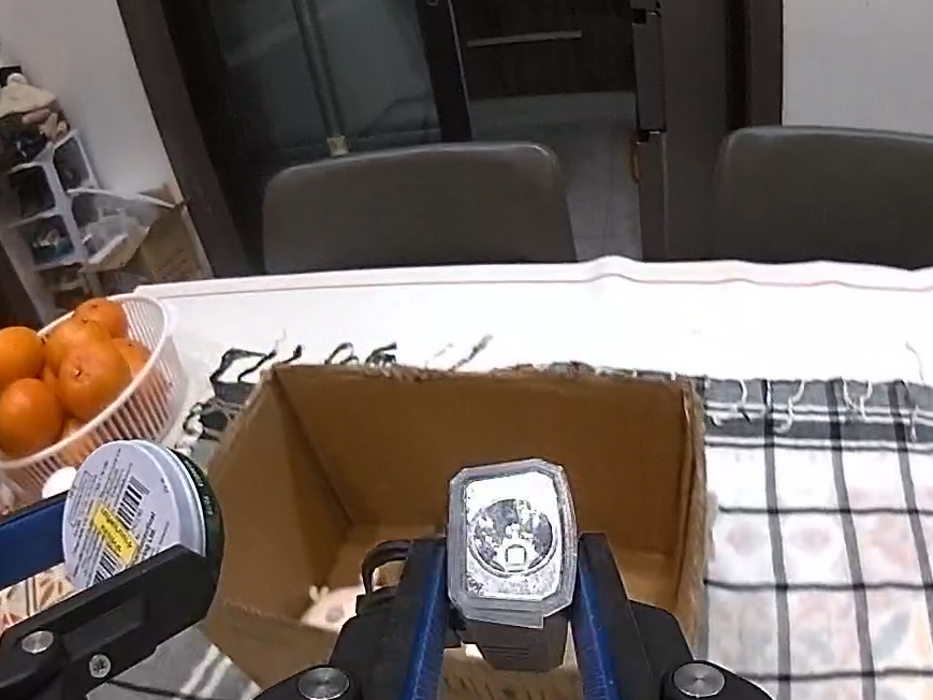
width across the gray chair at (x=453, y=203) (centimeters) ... 13.2
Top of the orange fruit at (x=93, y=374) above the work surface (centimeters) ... 11.7
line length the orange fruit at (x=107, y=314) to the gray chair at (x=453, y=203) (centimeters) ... 39.2
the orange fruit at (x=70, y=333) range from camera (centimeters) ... 51.2
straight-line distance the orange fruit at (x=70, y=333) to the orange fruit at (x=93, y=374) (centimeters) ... 7.5
